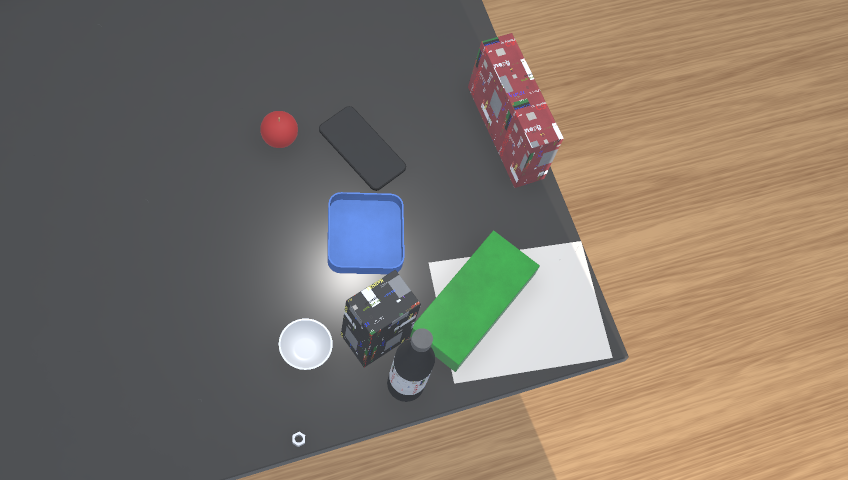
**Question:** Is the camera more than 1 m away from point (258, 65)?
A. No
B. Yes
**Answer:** B

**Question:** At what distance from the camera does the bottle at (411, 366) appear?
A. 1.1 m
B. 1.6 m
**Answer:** B

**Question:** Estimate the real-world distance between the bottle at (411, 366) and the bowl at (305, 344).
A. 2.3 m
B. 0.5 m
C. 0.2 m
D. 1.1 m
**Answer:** C

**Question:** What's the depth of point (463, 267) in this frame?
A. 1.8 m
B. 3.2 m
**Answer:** A

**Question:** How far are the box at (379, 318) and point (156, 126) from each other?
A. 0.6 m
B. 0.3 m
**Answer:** A

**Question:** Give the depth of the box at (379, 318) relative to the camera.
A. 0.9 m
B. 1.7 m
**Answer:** B

